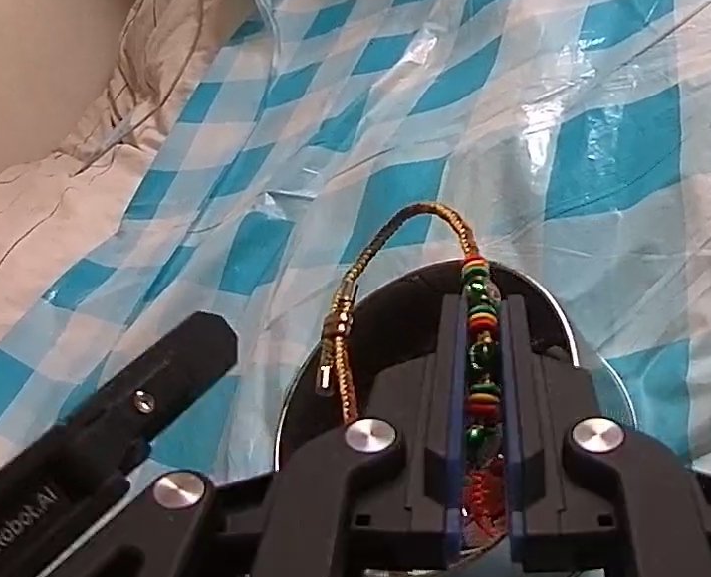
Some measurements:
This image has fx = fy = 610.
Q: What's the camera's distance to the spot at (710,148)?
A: 17.9 centimeters.
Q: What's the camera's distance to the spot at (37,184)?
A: 60.8 centimeters.
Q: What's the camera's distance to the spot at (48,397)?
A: 37.2 centimeters.
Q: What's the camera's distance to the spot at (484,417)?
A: 11.3 centimeters.
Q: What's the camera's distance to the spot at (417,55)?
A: 42.0 centimeters.
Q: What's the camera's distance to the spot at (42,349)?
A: 40.5 centimeters.
